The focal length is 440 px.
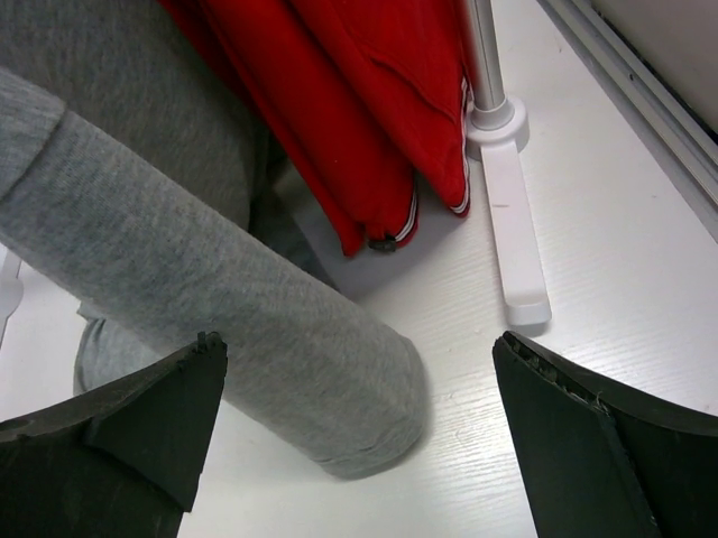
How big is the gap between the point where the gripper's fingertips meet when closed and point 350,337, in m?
0.06

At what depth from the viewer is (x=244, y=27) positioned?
6.44 inches

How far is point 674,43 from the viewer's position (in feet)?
1.32

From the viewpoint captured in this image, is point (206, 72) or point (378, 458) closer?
point (206, 72)

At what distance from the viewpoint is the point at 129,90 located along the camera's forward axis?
0.529 ft

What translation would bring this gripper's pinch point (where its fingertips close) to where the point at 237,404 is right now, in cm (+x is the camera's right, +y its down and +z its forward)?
(-5.4, 3.5, 4.6)

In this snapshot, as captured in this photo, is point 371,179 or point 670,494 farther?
point 371,179

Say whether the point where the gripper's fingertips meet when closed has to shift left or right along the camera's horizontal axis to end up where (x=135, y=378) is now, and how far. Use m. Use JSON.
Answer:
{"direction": "left", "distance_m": 0.051}

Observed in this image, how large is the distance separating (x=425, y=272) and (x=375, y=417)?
0.465 feet

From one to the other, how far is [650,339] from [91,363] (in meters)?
0.46

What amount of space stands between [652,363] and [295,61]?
0.892 ft

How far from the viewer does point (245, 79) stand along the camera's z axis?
0.611ft

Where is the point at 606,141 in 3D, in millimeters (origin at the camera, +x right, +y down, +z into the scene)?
(194, -105, 351)

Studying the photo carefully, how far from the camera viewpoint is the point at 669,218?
1.016ft

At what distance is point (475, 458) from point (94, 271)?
252 mm

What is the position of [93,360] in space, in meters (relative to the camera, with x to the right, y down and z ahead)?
(-0.252, 0.082, 0.406)

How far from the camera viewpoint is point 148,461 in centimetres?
9.4

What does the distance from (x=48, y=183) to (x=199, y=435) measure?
2.92 inches

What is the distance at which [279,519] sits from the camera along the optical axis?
306 millimetres

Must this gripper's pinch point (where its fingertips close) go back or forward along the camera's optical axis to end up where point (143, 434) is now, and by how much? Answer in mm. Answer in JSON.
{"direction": "back", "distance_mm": 57}

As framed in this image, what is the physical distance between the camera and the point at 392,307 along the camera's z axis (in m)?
0.35

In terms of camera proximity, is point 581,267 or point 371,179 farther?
point 581,267

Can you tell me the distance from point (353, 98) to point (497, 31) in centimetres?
30.6

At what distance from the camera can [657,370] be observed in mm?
273

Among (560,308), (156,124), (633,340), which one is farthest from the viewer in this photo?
(560,308)

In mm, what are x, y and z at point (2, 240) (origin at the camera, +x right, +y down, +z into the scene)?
(-87, -8, 105)

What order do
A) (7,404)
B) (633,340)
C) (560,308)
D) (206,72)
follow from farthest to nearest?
(7,404) > (560,308) > (633,340) > (206,72)
